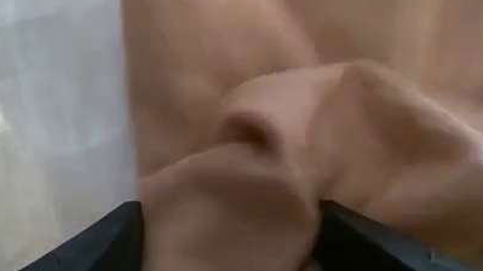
What forward distance along the gripper's pointing direction separates the fingertips from the soft peach microfiber towel at (x=332, y=46)? I need it in centimeters. Return JSON. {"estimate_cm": 3.6}
Shift the hand to face the soft peach microfiber towel at (x=332, y=46): how much over and up or down? I need it in centimeters. Return JSON. Positive means right and up. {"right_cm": 3.3, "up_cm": 4.3}
